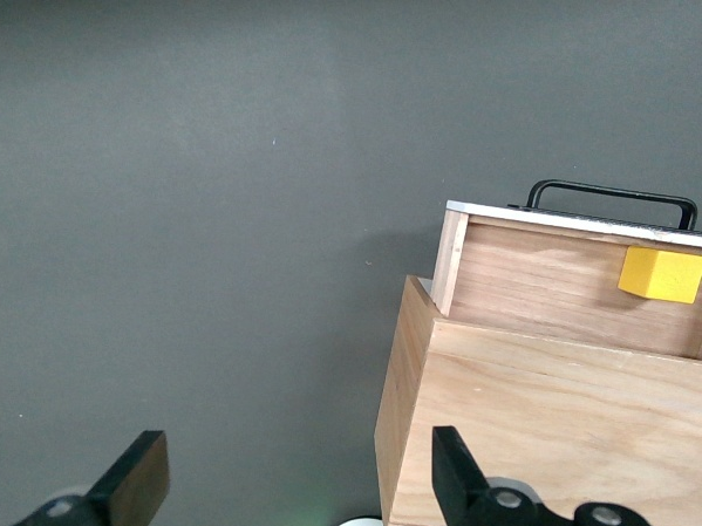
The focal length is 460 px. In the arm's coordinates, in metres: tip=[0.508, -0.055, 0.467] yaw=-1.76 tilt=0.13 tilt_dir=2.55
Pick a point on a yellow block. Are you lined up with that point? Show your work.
Yellow block: at (653, 274)
Spot straight below the gripper: (341, 258)
Error right in the picture ≈ 0.311 m
Error up in the picture ≈ 0.009 m (measured parallel to the ground, though from here the point appears below the landing spot)
Picture right, in the arm's axes = (cos(yaw), sin(yaw)) = (cos(-1.76), sin(-1.76)) = (-0.188, -0.982)
Picture up, in the arm's axes = (-sin(yaw), cos(yaw)) = (0.982, -0.188)
Move = error right * picture right + error up * picture up = 0.311 * (-0.188, -0.982) + 0.009 * (0.982, -0.188) = (-0.050, -0.307) m
Goal = tip + move = (0.508, -0.055) + (-0.050, -0.307) = (0.458, -0.362) m
Distance to move = sqrt((-0.050)^2 + (-0.307)^2) = 0.311 m
Lined up (within 0.02 m)? 0.311 >= 0.02, so no
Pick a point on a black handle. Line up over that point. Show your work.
Black handle: at (533, 196)
Spot straight below the gripper: (341, 258)
Error right in the picture ≈ 0.195 m
Error up in the picture ≈ 0.085 m
Picture right, in the arm's axes = (cos(yaw), sin(yaw)) = (cos(-1.76), sin(-1.76)) = (-0.188, -0.982)
Picture up, in the arm's axes = (-sin(yaw), cos(yaw)) = (0.982, -0.188)
Move = error right * picture right + error up * picture up = 0.195 * (-0.188, -0.982) + 0.085 * (0.982, -0.188) = (0.047, -0.207) m
Goal = tip + move = (0.508, -0.055) + (0.047, -0.207) = (0.555, -0.262) m
Distance to move = sqrt(0.047^2 + (-0.207)^2) = 0.212 m
Lined up already (within 0.02 m)? 0.212 >= 0.02, so no
